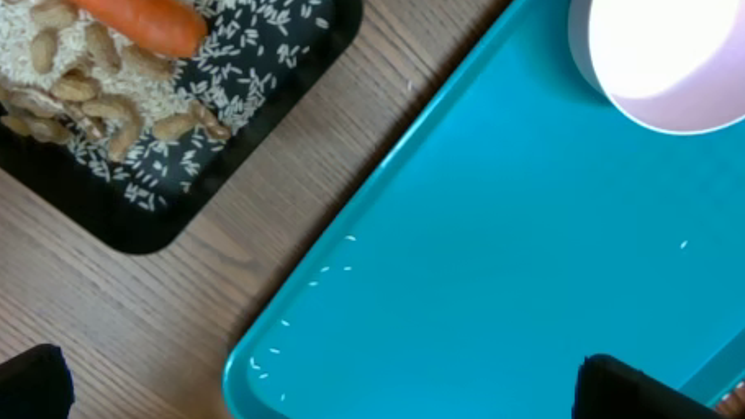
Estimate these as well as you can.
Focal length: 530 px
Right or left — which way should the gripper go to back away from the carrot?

Right.

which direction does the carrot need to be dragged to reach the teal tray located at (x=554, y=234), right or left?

Right.

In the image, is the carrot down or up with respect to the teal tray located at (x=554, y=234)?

Up.

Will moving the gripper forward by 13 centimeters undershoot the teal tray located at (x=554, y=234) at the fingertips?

Yes.

